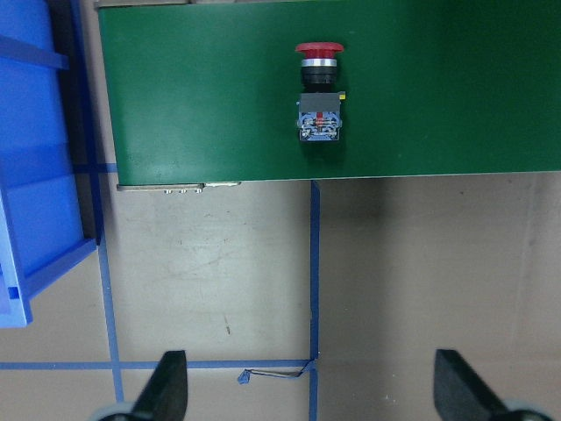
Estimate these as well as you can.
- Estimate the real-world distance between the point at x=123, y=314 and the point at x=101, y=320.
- 2.7 centimetres
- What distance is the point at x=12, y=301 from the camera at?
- 32.3 centimetres
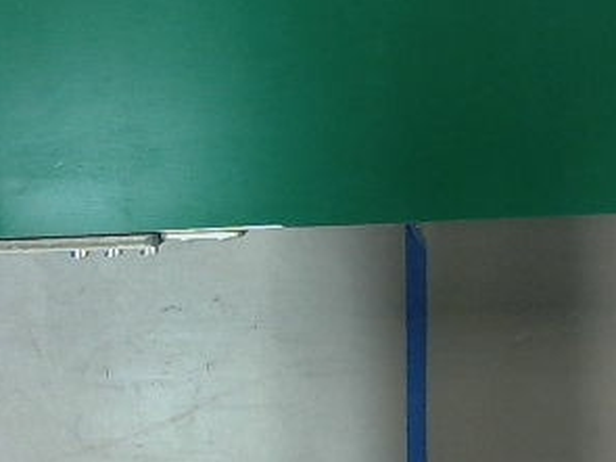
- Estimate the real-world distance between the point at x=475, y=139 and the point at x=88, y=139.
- 15.2 centimetres
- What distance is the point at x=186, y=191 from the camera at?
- 38.7 centimetres
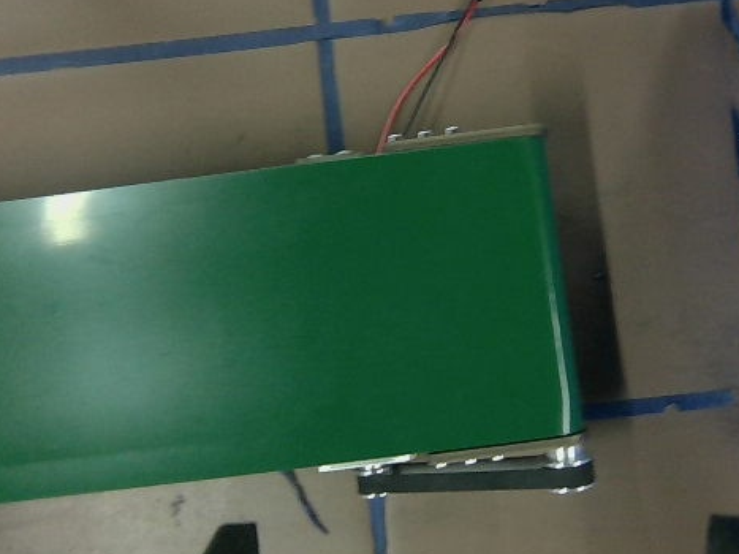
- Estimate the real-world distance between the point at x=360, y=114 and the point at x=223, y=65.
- 8.6 centimetres
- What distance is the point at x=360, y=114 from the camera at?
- 43.6 centimetres
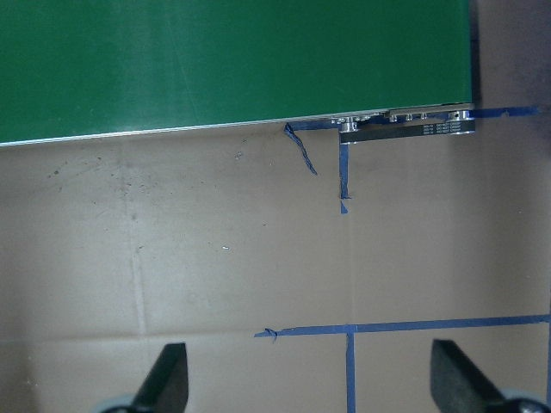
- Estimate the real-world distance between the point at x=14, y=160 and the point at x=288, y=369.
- 40.4 centimetres
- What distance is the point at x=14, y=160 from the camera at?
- 46.0 centimetres
